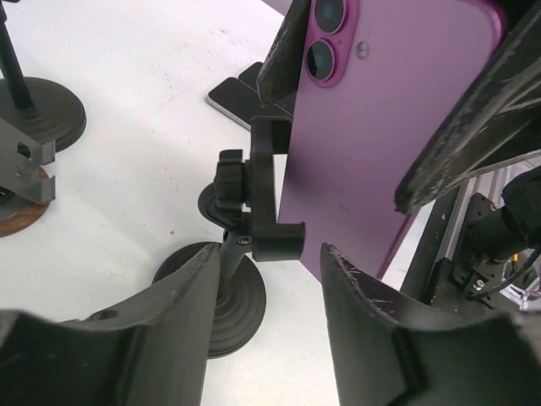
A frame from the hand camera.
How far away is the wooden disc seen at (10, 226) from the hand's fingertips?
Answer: ~283 millimeters.
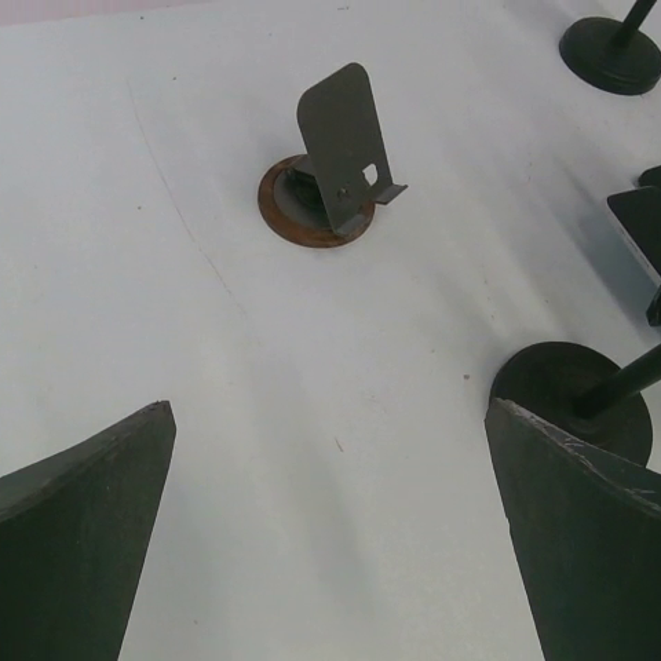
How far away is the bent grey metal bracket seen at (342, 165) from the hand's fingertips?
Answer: ~258 millimeters.
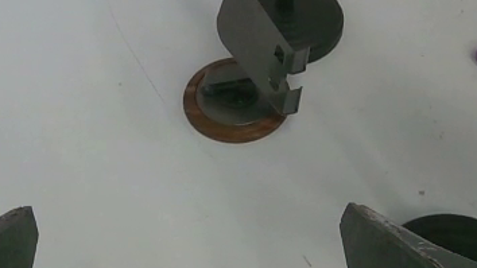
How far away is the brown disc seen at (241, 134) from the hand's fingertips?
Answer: ~290 millimeters.
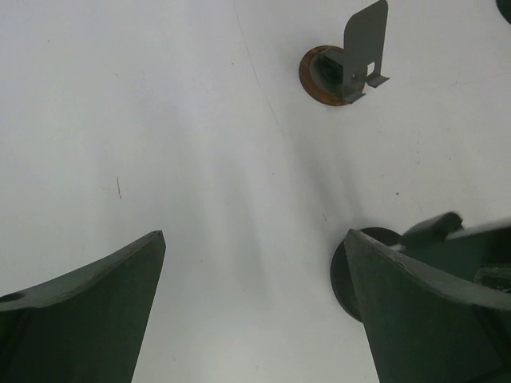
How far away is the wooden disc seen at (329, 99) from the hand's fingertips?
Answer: ~314 millimeters.
